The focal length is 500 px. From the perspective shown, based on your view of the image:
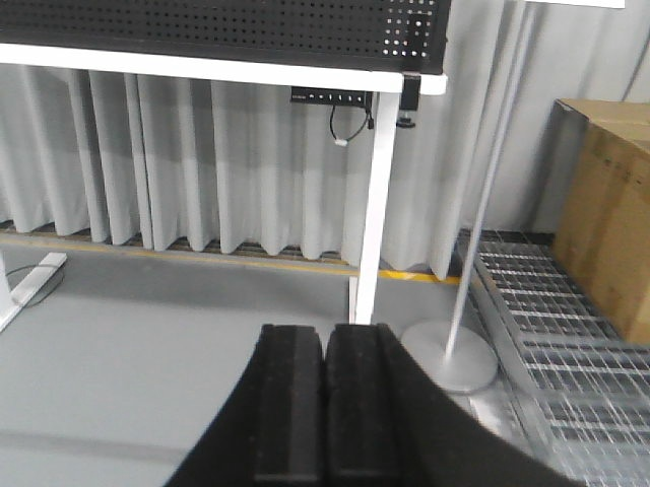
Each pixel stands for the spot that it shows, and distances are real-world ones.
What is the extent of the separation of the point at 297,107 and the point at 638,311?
109.9cm

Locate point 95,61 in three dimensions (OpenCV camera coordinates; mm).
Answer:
(-389, -284, 867)

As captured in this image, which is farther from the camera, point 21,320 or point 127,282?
point 127,282

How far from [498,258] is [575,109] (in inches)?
20.44

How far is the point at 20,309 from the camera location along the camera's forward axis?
1.541 meters

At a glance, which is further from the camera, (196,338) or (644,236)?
(196,338)

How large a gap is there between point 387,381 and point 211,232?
72.14 inches

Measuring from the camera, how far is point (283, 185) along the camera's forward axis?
1.766 meters

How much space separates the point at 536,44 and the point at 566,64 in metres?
0.131

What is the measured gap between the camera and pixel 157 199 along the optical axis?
1.739m

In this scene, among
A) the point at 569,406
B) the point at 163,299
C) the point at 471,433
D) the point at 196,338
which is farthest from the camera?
the point at 163,299

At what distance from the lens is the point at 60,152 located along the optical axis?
1749 millimetres

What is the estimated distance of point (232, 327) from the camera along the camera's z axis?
154.0 centimetres

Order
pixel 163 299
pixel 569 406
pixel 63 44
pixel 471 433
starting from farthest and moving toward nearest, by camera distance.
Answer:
pixel 163 299, pixel 569 406, pixel 63 44, pixel 471 433

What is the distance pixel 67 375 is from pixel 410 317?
1.017 metres

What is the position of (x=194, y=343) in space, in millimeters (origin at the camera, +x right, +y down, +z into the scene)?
(-376, 338, 1466)

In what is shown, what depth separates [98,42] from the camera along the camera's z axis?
34.37 inches

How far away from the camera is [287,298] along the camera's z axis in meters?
1.686

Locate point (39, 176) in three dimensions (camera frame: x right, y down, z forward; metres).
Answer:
(-1.027, -0.185, 1.830)

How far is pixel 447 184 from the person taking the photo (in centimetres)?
171.4

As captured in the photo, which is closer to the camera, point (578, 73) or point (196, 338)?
point (196, 338)

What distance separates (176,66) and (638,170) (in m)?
1.100

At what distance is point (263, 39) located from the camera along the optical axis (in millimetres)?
863
